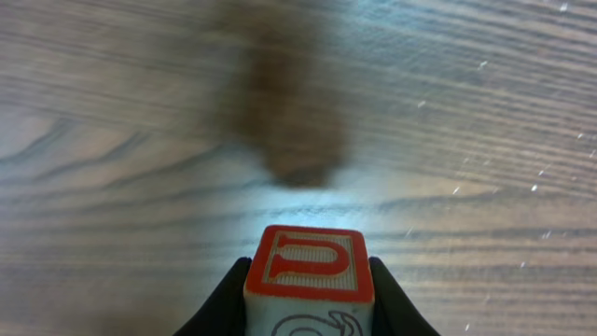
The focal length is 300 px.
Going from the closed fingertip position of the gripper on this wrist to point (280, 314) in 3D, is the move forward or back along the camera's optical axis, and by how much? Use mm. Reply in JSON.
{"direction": "back", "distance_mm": 23}

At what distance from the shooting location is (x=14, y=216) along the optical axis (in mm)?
135

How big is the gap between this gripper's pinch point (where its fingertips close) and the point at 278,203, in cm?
4.1

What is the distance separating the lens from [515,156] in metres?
0.12

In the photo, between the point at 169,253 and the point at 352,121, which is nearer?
the point at 352,121

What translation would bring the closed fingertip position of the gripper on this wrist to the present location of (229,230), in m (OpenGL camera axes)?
(-0.031, 0.006, -0.041)

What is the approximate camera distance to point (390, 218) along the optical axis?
133 mm

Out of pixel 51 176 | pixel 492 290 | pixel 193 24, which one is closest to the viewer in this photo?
pixel 193 24

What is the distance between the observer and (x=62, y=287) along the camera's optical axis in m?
0.15

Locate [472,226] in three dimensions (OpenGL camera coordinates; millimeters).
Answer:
(77, -26, -135)

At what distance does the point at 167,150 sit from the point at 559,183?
0.534 ft

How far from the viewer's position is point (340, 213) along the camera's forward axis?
13.3 centimetres

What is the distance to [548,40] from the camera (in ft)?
0.34

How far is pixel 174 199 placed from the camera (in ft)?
0.43

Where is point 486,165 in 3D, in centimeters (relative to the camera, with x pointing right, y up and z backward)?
(7.6, 0.1, -12.3)

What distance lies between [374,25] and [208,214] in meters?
0.10

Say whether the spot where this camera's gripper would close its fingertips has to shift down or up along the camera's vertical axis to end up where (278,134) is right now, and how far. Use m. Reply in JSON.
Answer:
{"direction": "up", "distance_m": 0.047}

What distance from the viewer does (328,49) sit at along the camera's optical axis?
0.349 ft

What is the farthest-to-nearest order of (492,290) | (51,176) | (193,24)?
1. (492,290)
2. (51,176)
3. (193,24)

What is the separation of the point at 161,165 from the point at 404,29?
0.348 feet

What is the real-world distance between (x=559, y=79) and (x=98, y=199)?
189 millimetres

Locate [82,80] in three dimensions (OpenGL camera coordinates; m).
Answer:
(-0.081, 0.033, -0.111)

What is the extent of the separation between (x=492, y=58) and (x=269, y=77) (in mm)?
80

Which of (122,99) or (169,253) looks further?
(169,253)

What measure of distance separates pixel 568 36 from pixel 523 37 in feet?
0.05

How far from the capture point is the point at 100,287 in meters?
0.15

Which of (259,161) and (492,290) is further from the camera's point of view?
(492,290)
